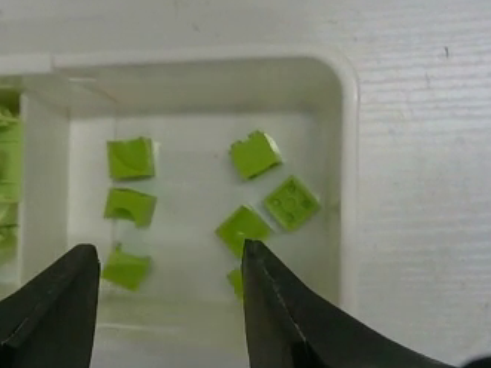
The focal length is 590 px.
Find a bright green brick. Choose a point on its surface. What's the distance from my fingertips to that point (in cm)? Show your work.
Where the fingertips would meet: pixel (169, 255), depth ≈ 14.9 cm
Bright green brick: pixel (291, 204), depth ≈ 22.5 cm
Forward = object depth - fingertip depth = 22.5 - 14.9 = 7.6 cm
Right of the fingertips ≈ 4.4 cm
Down from the fingertips ≈ -1.0 cm
Distance = sqrt(forward^2 + right^2 + down^2) = sqrt(7.6^2 + 4.4^2 + (-1.0)^2) = 8.8 cm
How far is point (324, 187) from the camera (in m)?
0.23
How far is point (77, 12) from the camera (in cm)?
26.2
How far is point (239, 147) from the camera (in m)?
0.22
